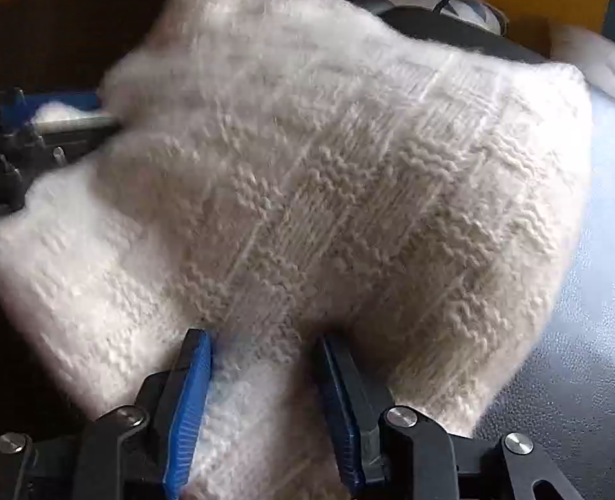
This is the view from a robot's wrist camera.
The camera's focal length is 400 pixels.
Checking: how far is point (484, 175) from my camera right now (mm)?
roughly 115 millimeters
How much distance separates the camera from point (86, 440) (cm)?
roughly 6.1 centimeters
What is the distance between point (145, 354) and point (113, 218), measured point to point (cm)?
roughly 5.5 centimeters
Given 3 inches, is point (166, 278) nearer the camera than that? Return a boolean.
false
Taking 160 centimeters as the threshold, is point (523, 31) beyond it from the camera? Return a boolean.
false
